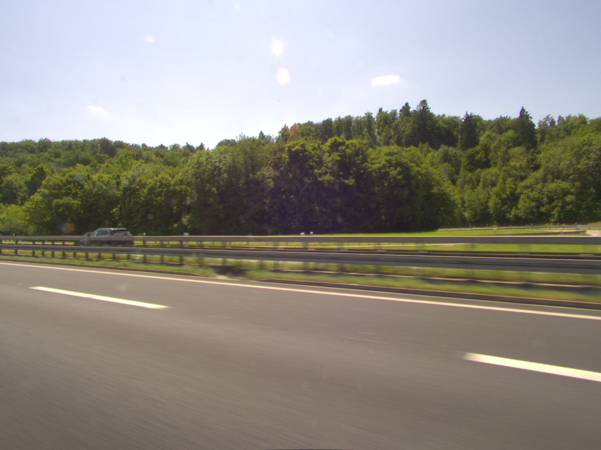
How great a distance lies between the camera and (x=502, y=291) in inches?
347

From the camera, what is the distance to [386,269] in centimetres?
1177

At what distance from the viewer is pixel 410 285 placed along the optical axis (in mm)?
9995

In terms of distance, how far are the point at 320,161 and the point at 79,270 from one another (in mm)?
45756

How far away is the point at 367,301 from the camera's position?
27.8 ft

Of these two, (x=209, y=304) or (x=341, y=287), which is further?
(x=341, y=287)

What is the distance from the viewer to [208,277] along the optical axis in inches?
548

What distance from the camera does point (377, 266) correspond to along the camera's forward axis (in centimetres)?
1145

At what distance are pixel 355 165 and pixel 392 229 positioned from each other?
12.1m

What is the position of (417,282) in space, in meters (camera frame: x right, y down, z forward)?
(3.18, 1.51, 9.89)

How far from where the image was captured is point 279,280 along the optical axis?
12199 mm

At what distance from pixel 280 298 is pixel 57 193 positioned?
77.4 meters

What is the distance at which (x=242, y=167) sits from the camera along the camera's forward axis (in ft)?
190

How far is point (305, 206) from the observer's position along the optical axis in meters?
53.5

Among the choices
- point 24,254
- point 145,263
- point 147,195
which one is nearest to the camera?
point 145,263

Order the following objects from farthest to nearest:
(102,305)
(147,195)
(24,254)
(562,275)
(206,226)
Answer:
1. (147,195)
2. (206,226)
3. (24,254)
4. (562,275)
5. (102,305)

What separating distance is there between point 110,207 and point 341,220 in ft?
155

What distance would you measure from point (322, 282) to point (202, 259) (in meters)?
6.02

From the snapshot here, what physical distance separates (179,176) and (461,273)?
58.6 m

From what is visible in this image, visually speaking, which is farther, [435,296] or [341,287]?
[341,287]

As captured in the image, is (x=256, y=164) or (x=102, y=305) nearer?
(x=102, y=305)

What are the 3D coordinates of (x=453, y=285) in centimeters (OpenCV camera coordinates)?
(401, 153, 959)

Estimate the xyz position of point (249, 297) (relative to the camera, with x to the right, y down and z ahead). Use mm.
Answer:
(-1258, 1725, 9080)
